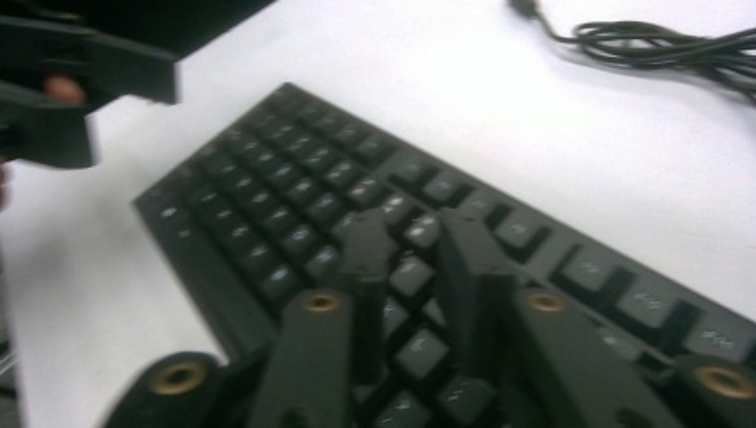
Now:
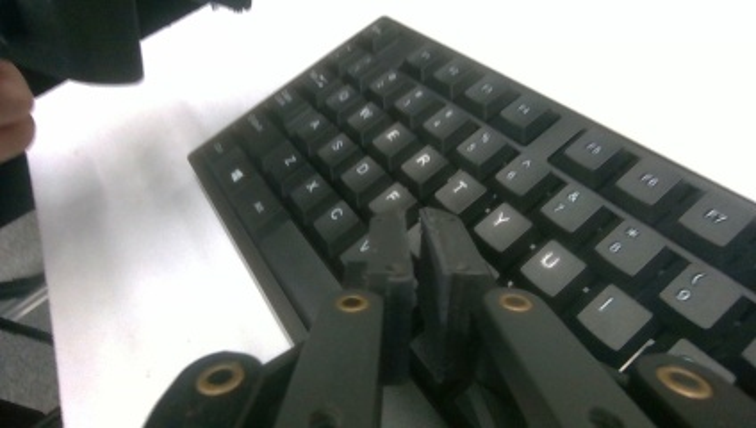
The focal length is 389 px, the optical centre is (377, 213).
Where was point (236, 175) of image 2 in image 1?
[169, 214]
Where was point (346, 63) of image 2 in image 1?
[257, 120]
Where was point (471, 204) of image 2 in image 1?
[332, 215]
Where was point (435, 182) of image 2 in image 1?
[311, 203]
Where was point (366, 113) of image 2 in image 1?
[267, 158]
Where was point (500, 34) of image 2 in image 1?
[378, 87]
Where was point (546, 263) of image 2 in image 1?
hidden
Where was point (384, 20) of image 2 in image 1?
[286, 86]
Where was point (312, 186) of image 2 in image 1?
[225, 216]
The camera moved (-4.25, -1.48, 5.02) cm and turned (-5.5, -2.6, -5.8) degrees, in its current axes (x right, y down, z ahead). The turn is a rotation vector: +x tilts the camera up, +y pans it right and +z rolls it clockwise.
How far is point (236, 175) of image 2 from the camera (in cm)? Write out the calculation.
Same point in image 1: (169, 214)
Lens distortion: small
Corrected for the turn = (169, 214) rotated by (5.5, 2.6, 5.8) degrees = (193, 157)
Disparity in x = 193 - 236 = -43 px
Pixels from centre = 193 - 377 = -184 px
Depth = (focal length × move right - pixels from centre × move ahead) / disparity = (389 × (-4.25) - (-184) × 5.02) / (-43) = (-1653.25 - (-923.68)) / (-43) = -729.57 / (-43) = 17.0 cm
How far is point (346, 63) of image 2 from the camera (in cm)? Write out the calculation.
Same point in image 1: (257, 120)
Lens distortion: small
Corrected for the turn = (257, 120) rotated by (5.5, 2.6, 5.8) degrees = (285, 70)
Disparity in x = 285 - 346 = -61 px
Pixels from centre = 285 - 377 = -92 px
Depth = (focal length × move right - pixels from centre × move ahead) / disparity = (389 × (-4.25) - (-92) × 5.02) / (-61) = (-1653.25 - (-461.84)) / (-61) = -1191.41 / (-61) = 19.5 cm
